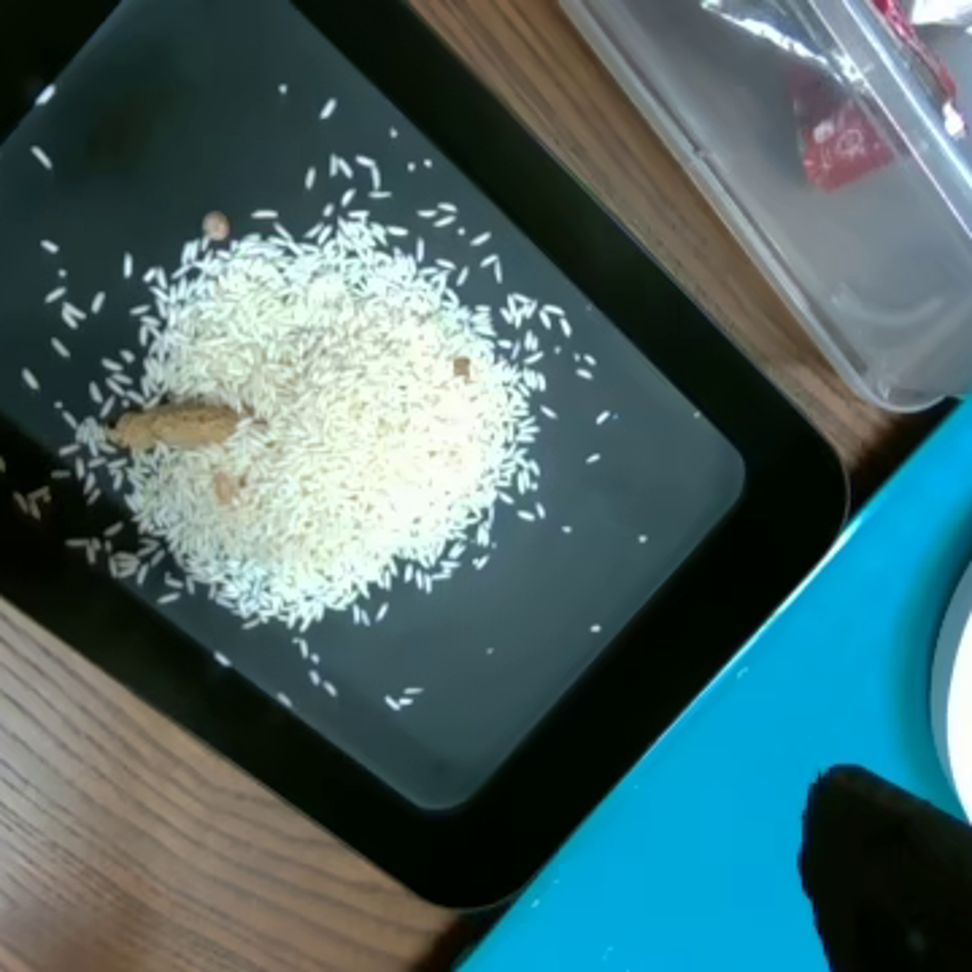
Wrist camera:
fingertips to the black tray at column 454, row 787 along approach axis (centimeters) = 15.8
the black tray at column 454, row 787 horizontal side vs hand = right
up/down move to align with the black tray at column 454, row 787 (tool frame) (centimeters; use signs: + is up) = -15.6
